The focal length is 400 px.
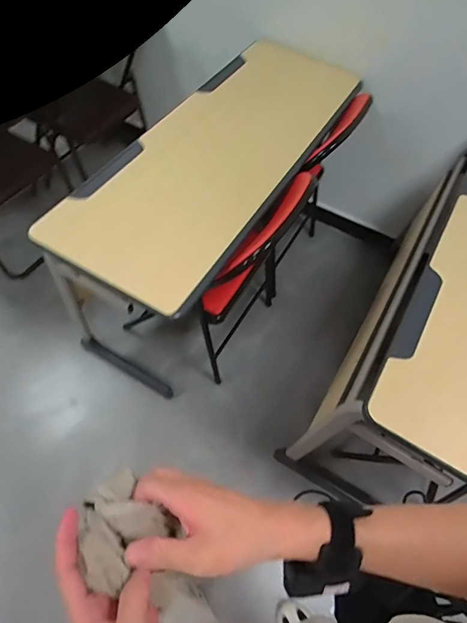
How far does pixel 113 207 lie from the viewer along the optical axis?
1145 millimetres

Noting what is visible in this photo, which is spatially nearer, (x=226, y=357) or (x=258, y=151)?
(x=258, y=151)

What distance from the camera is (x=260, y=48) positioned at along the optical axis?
1.468 metres

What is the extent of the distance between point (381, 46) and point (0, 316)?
6.061 ft

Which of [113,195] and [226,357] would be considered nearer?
[113,195]

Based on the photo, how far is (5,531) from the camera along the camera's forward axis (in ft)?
4.497

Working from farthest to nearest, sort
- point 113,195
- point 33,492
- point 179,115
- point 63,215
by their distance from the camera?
point 33,492
point 179,115
point 113,195
point 63,215

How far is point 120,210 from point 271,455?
986 millimetres

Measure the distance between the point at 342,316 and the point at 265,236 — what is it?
850 mm

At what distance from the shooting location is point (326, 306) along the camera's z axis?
1786mm

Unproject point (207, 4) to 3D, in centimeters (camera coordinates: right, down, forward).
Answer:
(-11.2, -131.8, 171.8)

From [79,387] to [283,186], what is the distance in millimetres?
1033

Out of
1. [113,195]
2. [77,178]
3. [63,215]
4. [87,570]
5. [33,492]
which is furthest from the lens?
[77,178]

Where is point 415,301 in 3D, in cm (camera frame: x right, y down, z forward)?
(44.7, -2.4, 98.1)

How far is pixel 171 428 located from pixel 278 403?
432 mm

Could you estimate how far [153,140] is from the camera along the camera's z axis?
1196mm

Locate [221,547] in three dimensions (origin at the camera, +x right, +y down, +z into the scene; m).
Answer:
(-0.010, 0.193, 0.328)

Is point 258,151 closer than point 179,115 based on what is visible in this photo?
No

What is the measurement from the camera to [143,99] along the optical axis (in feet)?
6.692

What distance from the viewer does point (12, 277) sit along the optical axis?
5.848 ft

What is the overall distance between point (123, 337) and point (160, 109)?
1.253 meters

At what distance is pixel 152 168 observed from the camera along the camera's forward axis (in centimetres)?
121.2

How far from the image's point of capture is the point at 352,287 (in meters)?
1.781
